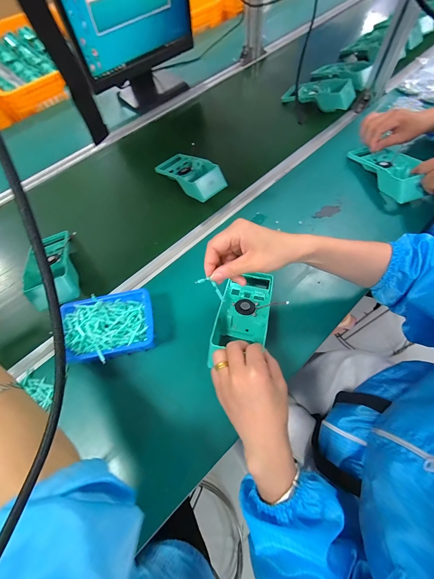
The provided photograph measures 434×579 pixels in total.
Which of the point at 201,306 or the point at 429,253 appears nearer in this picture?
the point at 429,253

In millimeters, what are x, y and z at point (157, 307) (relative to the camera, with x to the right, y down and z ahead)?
(-108, 33, 453)

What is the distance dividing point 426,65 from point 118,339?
107.2 cm

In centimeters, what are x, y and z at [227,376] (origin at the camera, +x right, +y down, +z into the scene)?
(1.3, 10.8, 30.8)

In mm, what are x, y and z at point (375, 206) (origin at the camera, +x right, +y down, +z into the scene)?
(339, -178, 532)

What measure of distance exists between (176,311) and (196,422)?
0.183 metres

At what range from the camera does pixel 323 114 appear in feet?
2.340

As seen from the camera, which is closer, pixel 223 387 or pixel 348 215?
pixel 223 387

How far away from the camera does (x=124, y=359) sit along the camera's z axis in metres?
0.412

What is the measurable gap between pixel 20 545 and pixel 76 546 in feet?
0.117

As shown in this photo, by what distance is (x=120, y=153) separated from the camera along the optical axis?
2.649 feet

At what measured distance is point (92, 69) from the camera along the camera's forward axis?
65.0 cm

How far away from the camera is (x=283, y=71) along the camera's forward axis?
822mm

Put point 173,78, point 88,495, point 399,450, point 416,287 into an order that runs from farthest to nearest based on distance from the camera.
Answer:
point 173,78 → point 416,287 → point 399,450 → point 88,495

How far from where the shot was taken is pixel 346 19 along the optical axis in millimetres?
988

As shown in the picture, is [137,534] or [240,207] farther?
[240,207]

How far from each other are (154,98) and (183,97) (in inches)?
3.78

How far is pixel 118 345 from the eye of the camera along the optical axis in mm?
373

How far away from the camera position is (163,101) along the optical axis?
804 millimetres

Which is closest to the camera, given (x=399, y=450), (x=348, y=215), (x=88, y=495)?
(x=88, y=495)

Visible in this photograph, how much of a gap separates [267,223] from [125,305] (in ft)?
1.080

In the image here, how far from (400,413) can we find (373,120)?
561 millimetres

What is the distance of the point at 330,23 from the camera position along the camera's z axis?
1.003 meters
